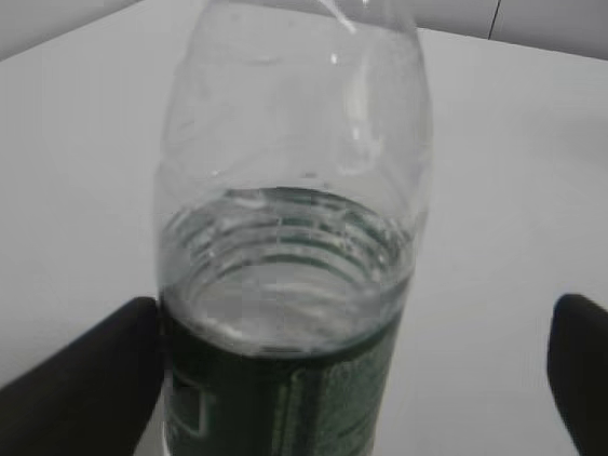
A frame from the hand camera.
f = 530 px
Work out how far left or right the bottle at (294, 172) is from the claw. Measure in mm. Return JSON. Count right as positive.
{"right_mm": -35}
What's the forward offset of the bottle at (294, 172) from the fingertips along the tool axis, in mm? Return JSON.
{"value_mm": 205}
